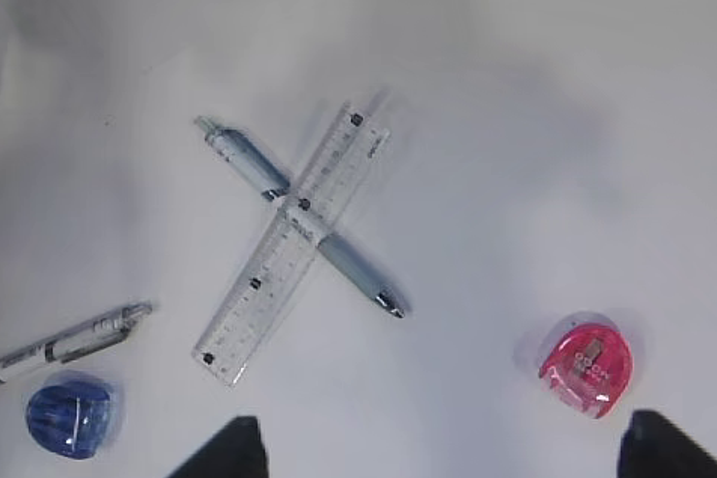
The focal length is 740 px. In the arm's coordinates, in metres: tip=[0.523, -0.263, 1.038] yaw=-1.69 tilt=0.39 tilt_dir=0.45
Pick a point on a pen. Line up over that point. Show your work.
Pen: at (104, 330)
Where the gripper would land: (536, 278)
Gap right in the image ≈ -0.228 m
Gap up in the image ≈ -0.029 m
Image right, in the arm's axes = (cos(yaw), sin(yaw)) = (cos(-1.69), sin(-1.69)) = (-0.119, -0.993)
Image up, in the arm's axes = (-sin(yaw), cos(yaw)) = (0.993, -0.119)
Move = gap right × image right + gap up × image up = -0.228 × (-0.119, -0.993) + (-0.029) × (0.993, -0.119) = (-0.002, 0.230) m
Target = tip + move = (0.523, -0.263) + (-0.002, 0.230) = (0.521, -0.033) m
Length of the move = √((-0.002)² + 0.230²) = 0.230 m
Lined up to begin with (within 0.02 m)? 0.230 ≥ 0.02, so no
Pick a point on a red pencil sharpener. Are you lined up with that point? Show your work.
Red pencil sharpener: at (586, 368)
Where the gripper would land: (536, 278)
Gap right in the image ≈ 0.025 m
Gap up in the image ≈ -0.039 m
Image right, in the arm's axes = (cos(yaw), sin(yaw)) = (cos(-1.69), sin(-1.69)) = (-0.119, -0.993)
Image up, in the arm's axes = (-sin(yaw), cos(yaw)) = (0.993, -0.119)
Move = gap right × image right + gap up × image up = 0.025 × (-0.119, -0.993) + (-0.039) × (0.993, -0.119) = (-0.042, -0.020) m
Target = tip + move = (0.523, -0.263) + (-0.042, -0.020) = (0.481, -0.283) m
Length of the move = √((-0.042)² + (-0.020)²) = 0.047 m
Lined up (within 0.02 m)? 0.047 ≥ 0.02, so no
